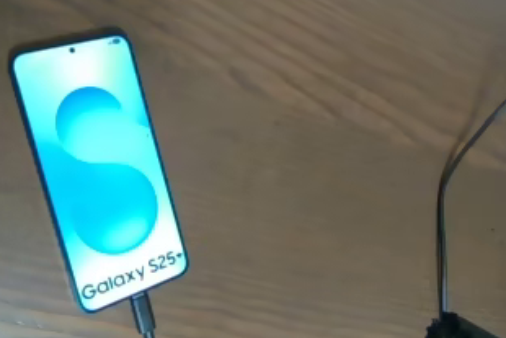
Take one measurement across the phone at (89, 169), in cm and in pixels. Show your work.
True span: about 7.2 cm
Opposite edges: (43, 182), (158, 150)
Span in pixels = sqrt((158 - 43)^2 + (182 - 150)^2) = 119 px
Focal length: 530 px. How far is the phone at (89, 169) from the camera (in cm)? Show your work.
Distance = focal length * true span / span in pixels = 530 * 7.2 / 119 = 32.1 cm
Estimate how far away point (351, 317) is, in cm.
41.7
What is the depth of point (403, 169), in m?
0.449
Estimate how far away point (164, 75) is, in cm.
34.6
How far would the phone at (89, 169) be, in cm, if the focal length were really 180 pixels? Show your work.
Distance = focal length * true span / span in pixels = 180 * 7.2 / 119 = 10.9 cm
